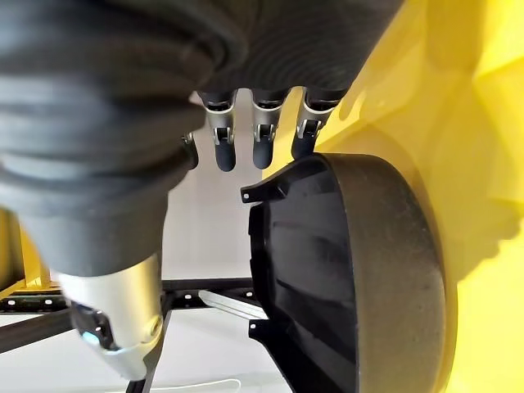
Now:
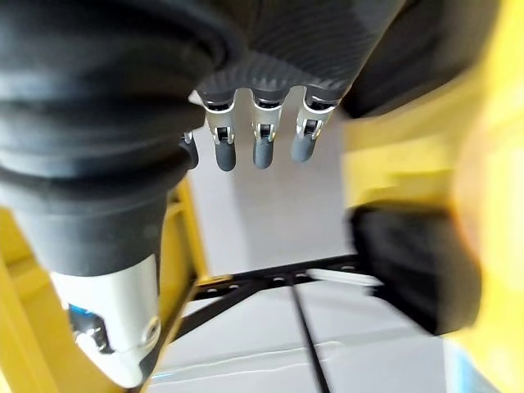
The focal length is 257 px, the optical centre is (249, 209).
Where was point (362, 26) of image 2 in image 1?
on the gripper
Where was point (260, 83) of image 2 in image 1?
on the gripper
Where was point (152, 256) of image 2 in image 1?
on the gripper
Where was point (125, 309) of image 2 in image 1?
on the gripper
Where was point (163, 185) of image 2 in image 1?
on the gripper
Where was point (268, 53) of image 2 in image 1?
on the gripper
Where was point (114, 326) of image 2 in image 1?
on the gripper
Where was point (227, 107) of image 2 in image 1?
on the gripper
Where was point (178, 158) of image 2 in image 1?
on the gripper
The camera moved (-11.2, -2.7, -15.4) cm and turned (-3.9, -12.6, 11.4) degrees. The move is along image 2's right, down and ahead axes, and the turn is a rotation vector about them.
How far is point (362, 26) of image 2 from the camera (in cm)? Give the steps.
In image 1: it moves with the camera, so can't triangulate
Estimated depth ≈ 7.0 cm
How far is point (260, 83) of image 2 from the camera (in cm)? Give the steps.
In image 1: it moves with the camera, so can't triangulate
Estimated depth ≈ 9.3 cm
